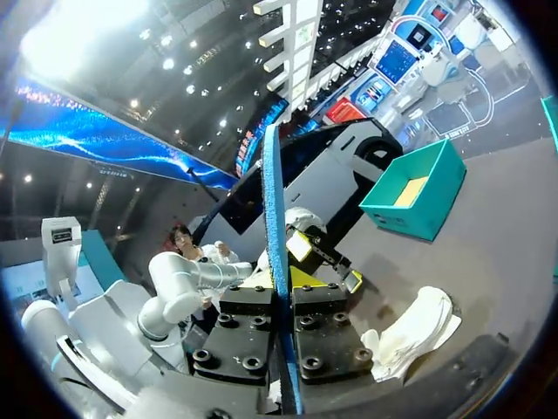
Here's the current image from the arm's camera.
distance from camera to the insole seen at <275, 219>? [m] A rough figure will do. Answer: 0.1
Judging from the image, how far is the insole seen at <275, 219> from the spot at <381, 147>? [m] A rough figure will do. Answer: 3.2
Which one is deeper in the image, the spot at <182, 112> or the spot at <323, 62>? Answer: spot at <323, 62>
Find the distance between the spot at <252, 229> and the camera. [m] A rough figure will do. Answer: 2.8
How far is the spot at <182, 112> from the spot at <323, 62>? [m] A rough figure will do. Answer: 5.9
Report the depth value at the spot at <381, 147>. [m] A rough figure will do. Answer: 2.7
